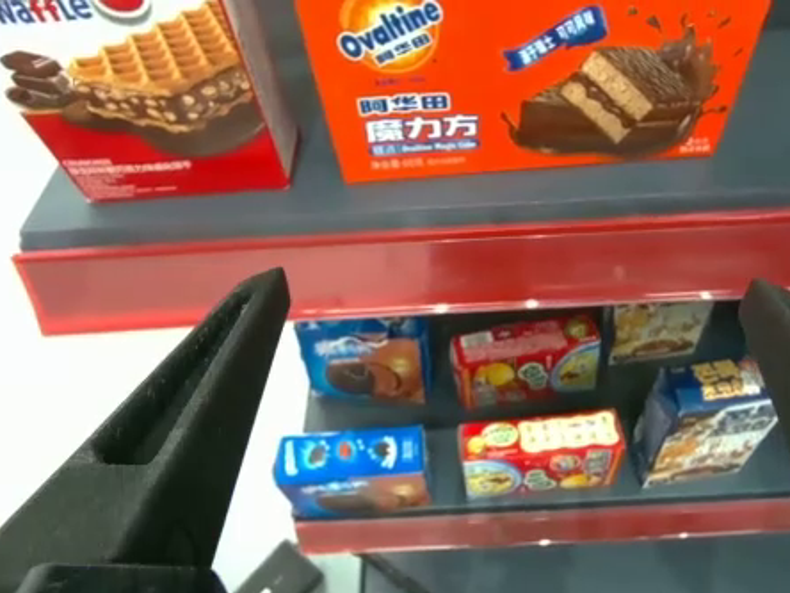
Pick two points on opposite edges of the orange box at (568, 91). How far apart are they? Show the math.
True size ≈ 16.3 cm
Opposite edges: (319, 91), (737, 91)
Apparent size = 737 − 319 = 418 px
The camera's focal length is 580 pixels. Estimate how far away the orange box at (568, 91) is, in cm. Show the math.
Distance = focal length × true size ÷ apparent size = 580 × 16.3 ÷ 418 = 22.6 cm
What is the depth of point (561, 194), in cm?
24.2
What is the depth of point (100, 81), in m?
0.20
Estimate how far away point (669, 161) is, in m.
0.26
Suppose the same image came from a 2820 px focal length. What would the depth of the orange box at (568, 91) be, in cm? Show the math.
Distance = focal length × true size ÷ apparent size = 2820 × 16.3 ÷ 418 = 110.0 cm
